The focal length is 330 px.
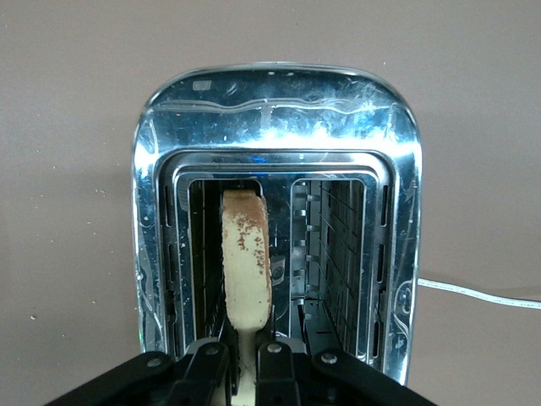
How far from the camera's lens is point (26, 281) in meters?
0.36

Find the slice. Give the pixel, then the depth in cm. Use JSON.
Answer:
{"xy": [246, 263], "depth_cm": 13.6}

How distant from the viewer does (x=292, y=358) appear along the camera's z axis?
0.11 meters

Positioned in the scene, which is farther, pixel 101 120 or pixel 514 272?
pixel 514 272

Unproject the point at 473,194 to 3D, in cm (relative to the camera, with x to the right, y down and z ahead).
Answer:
(21.4, -1.0, 34.5)

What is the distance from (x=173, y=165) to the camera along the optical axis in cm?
16.0

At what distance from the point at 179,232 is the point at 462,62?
32.4cm

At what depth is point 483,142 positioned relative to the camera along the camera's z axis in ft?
1.10

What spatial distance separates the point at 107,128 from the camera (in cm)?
33.5

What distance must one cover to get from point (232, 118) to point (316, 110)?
1.57 inches

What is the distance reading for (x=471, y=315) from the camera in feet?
1.21

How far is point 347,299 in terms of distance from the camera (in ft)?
0.69

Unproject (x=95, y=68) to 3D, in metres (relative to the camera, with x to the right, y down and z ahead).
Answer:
(-0.177, -0.136, 0.325)

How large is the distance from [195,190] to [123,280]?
0.25 meters

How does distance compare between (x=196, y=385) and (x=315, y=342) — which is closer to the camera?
(x=196, y=385)

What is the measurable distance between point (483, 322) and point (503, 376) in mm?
75

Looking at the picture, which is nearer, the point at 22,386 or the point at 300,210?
the point at 300,210

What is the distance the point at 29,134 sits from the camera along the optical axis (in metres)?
0.34
